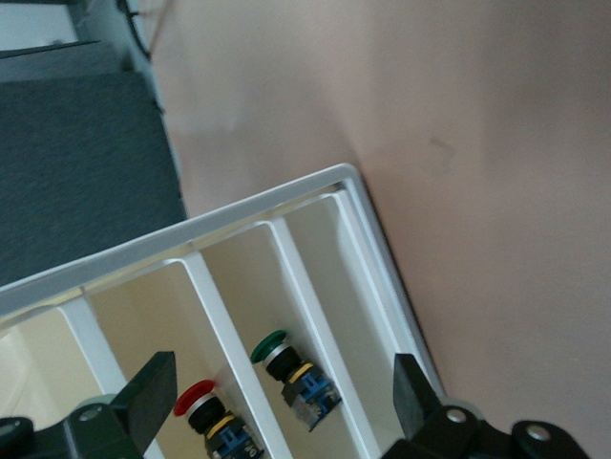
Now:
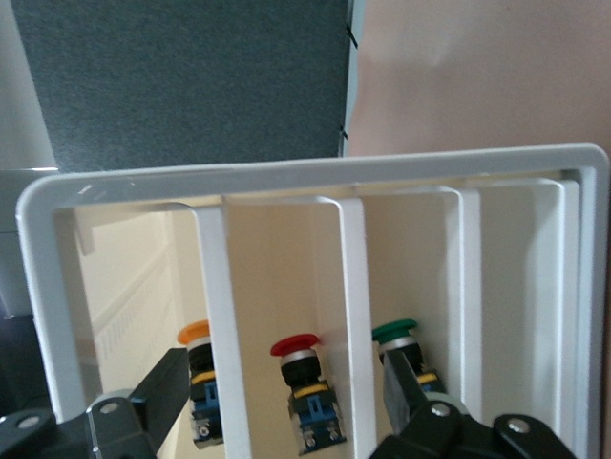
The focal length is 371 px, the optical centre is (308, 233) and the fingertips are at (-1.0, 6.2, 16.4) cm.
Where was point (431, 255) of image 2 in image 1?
[273, 275]
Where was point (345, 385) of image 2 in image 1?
[246, 408]
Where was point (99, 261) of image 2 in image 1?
out of view
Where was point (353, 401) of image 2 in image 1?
[255, 418]
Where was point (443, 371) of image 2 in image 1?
[315, 357]
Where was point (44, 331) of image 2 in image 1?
out of view
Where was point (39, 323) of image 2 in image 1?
out of view
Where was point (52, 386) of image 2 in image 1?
out of view
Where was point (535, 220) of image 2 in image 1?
[332, 223]
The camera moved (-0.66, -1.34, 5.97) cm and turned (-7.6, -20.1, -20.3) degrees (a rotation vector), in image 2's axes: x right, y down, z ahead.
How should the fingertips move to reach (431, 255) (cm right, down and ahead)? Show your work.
In image 1: (273, 275)
Lens distortion: small
Corrected for the turn = (273, 275) rotated by (7.6, 20.1, 20.3) degrees = (399, 235)
Shift in x = 399 − 431 = -32 px
Pixels from centre = 399 − 308 = 91 px
Depth = (focal length × move right − pixels from centre × move ahead) ÷ shift = (371 × (-0.66) − 91 × 5.97) ÷ (-32) = (-244.86 − 543.27) ÷ (-32) = -788.13 ÷ (-32) = 24.6 cm
Right of the camera = (x − centre x) × depth ÷ focal length = (431 − 308) × 24.6 ÷ 371 = 8.2 cm
Down from the camera = (y − centre y) × depth ÷ focal length = (255 − 233) × 24.6 ÷ 371 = 1.5 cm
Offset = (right, down, depth) − fingertips = (8.2, 1.5, 24.6) − (-1.0, 6.2, 16.4) = (9.2, -4.7, 8.2) cm
Is that point where the fingertips would close? no
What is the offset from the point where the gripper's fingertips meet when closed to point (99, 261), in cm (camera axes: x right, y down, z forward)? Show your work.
In image 1: out of view, so can't triangulate
Depth by eye ≈ 19.1 cm
Right of the camera = (x − centre x) × depth ÷ focal length = (99 − 308) × 19.1 ÷ 371 = -10.8 cm
Down from the camera = (y − centre y) × depth ÷ focal length = (261 − 233) × 19.1 ÷ 371 = 1.4 cm
Offset = (right, down, depth) − fingertips = (-10.8, 1.4, 19.1) − (-1.0, 6.2, 16.4) = (-9.8, -4.8, 2.7) cm
Is that point where the fingertips would close? no
